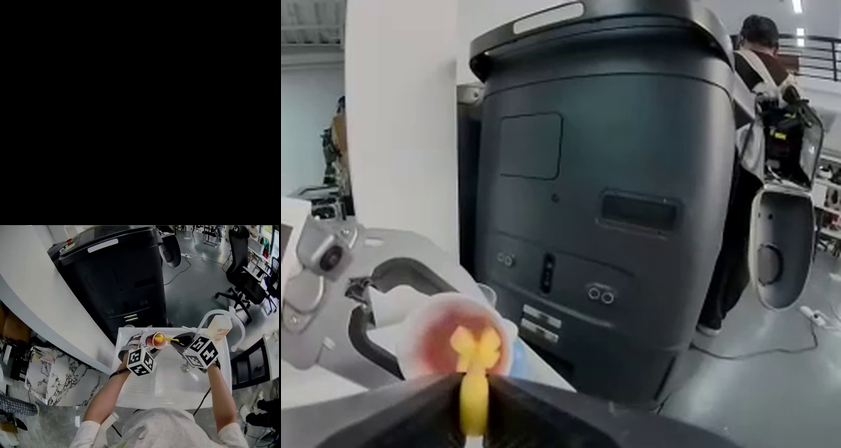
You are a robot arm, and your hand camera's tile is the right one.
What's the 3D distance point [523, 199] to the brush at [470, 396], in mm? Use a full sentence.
Taking depth into account, point [523, 199] and the brush at [470, 396] are 455 millimeters apart.
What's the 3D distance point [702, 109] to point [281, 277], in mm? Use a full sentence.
Taking depth into account, point [702, 109] and point [281, 277] are 501 millimeters apart.
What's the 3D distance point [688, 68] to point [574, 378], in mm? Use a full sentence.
Taking depth into account, point [688, 68] and point [574, 378] are 615 millimeters apart.
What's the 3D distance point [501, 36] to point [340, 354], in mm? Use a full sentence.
Taking depth into account, point [501, 36] and point [340, 354] are 516 millimeters apart.
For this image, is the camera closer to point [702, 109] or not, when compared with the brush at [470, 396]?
No.
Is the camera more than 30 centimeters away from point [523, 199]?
Yes.
